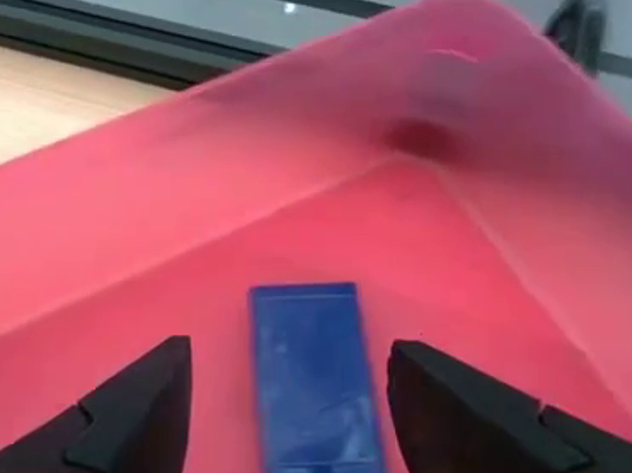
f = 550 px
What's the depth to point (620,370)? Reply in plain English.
It's 187 millimeters away.

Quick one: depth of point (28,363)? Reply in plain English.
Estimated at 171 millimeters.

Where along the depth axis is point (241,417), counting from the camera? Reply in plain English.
The depth is 171 millimeters.

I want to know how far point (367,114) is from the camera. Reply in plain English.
Roughly 204 millimeters.

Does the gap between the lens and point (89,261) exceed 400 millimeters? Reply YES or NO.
NO

